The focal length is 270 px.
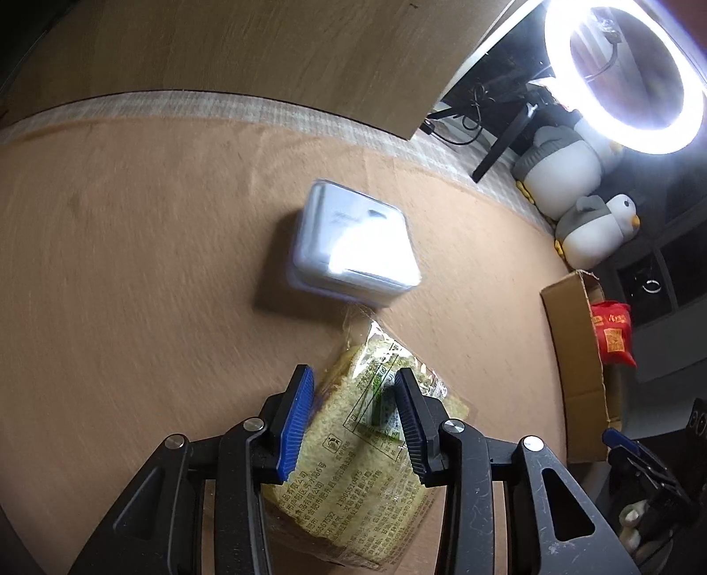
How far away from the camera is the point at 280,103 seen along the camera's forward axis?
21.5cm

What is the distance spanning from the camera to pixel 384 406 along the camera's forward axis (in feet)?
0.40

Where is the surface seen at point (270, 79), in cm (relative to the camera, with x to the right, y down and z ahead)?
(-8.3, -21.6, 19.1)

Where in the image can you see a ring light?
[623,74]

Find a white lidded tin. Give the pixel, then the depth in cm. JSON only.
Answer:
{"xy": [353, 243], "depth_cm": 15.1}

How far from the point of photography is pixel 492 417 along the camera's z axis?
19.5 cm

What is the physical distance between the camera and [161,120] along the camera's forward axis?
0.15m

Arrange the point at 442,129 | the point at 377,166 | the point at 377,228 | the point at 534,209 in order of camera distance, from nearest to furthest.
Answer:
1. the point at 377,228
2. the point at 377,166
3. the point at 442,129
4. the point at 534,209

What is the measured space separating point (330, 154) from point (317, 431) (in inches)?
8.34

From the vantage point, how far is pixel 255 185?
0.551 ft

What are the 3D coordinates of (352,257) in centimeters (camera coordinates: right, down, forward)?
(-0.2, -2.4, 14.6)

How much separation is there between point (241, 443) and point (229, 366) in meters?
0.07

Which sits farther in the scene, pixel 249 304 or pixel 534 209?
pixel 534 209

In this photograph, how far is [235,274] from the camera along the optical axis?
0.14 meters

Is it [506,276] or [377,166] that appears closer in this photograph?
[377,166]

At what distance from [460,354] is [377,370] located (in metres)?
0.10

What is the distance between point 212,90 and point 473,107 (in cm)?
34.5

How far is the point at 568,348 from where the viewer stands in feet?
0.87

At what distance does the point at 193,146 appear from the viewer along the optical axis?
155 mm

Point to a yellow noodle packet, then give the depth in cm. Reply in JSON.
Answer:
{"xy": [353, 486], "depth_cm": 10.1}
